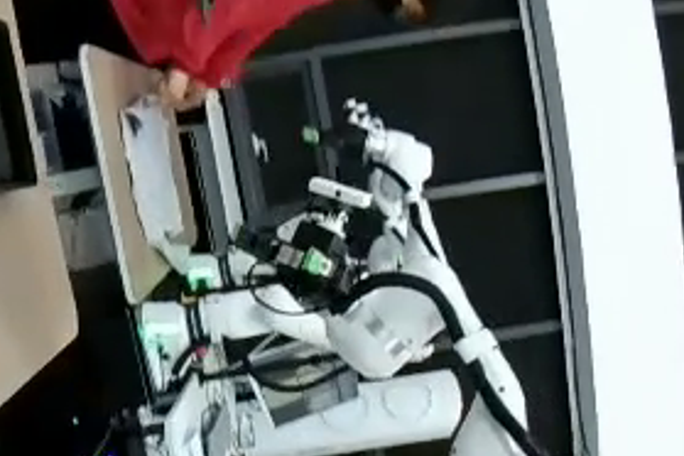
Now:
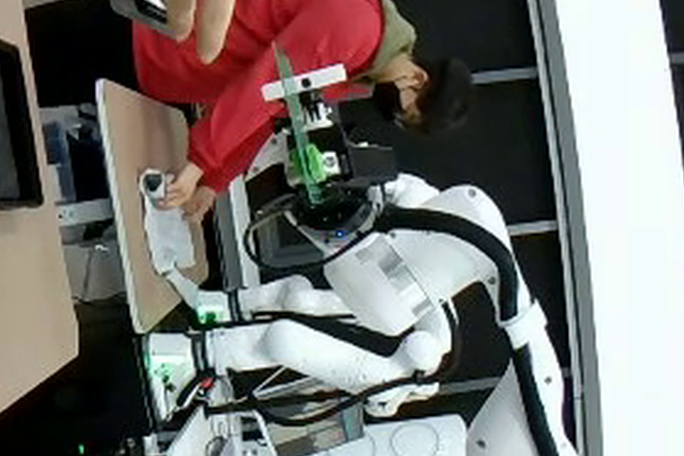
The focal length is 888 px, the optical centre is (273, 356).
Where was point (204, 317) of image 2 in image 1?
[195, 283]
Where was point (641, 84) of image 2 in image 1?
[625, 34]
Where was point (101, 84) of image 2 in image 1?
[85, 50]
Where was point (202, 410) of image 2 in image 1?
[197, 378]
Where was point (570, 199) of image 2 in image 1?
[557, 151]
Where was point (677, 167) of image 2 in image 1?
[664, 117]
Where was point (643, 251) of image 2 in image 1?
[631, 202]
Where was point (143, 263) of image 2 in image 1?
[134, 233]
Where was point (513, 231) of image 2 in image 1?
[500, 185]
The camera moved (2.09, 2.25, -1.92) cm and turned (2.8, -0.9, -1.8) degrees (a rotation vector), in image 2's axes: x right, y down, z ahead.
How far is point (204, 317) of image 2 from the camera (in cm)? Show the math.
In image 1: (195, 283)
Lens distortion: small
Without the rotation = (195, 283) rotated by (-2.8, 0.9, 1.8) degrees = (211, 324)
Disparity in x = 211 - 204 = 7 px, too small to triangulate
Depth by eye ≈ 265.5 cm
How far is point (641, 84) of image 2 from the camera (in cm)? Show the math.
In image 1: (625, 34)
Lens distortion: too large to triangulate
Depth by eye ≈ 429.2 cm
